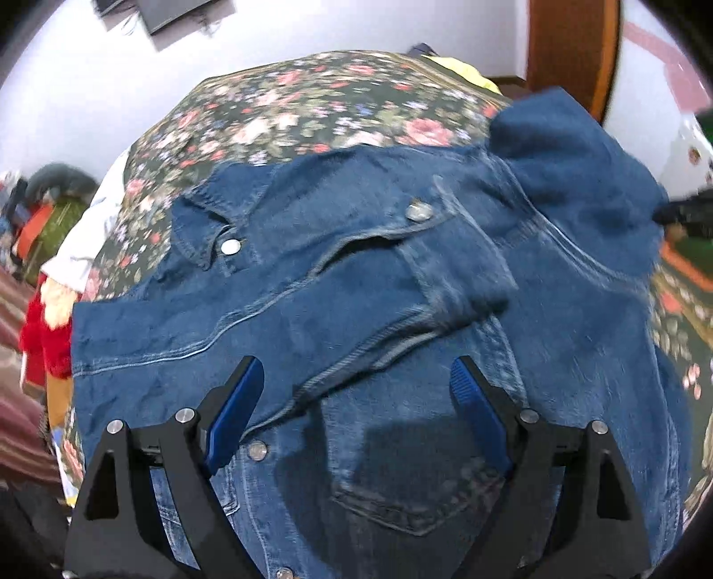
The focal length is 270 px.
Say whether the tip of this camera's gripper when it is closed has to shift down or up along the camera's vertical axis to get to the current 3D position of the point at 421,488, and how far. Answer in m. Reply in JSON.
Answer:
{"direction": "down", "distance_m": 0.060}

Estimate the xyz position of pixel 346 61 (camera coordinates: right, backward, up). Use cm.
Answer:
(-2.1, -43.1, 47.5)

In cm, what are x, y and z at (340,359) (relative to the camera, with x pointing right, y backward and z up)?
(-0.9, -14.9, -4.0)

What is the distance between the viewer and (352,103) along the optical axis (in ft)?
0.943

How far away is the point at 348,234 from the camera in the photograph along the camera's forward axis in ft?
0.610

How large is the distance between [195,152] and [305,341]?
477 millimetres

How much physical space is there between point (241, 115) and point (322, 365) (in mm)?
569

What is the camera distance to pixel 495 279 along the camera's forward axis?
12.2 centimetres

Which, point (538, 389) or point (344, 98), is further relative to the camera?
point (344, 98)

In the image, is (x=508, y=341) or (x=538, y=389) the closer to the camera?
(x=538, y=389)

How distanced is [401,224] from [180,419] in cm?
15.6

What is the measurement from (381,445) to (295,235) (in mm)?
188

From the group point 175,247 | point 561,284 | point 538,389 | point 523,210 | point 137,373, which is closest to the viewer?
point 538,389

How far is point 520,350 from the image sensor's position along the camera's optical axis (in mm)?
116

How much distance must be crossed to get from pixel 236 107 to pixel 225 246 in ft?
1.421

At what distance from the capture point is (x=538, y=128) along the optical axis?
0.146 metres

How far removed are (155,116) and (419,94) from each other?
141.8 centimetres

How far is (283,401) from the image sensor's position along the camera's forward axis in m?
0.161

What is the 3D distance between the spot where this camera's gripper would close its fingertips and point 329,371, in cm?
2.8

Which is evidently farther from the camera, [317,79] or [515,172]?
[317,79]

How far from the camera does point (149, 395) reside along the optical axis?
0.195 meters

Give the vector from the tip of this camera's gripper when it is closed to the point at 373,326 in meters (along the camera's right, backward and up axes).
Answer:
(0.009, -0.014, 0.014)

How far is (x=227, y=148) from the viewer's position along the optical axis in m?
0.311

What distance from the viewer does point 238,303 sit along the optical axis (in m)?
0.236

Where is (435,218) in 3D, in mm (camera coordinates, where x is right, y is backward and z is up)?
(48, -157, 42)

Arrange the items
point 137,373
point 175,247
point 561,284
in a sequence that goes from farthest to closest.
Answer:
point 175,247 → point 137,373 → point 561,284

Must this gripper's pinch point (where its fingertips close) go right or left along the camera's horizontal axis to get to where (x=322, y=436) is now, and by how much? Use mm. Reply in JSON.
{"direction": "left", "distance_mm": 21}
